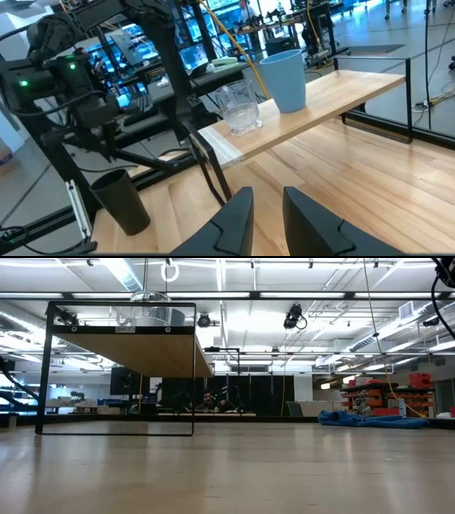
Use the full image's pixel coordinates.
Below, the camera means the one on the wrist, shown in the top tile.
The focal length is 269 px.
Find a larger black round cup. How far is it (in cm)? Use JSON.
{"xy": [119, 199], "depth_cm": 55.2}
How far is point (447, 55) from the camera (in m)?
3.007
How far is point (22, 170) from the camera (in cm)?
375.5
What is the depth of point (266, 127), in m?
0.498
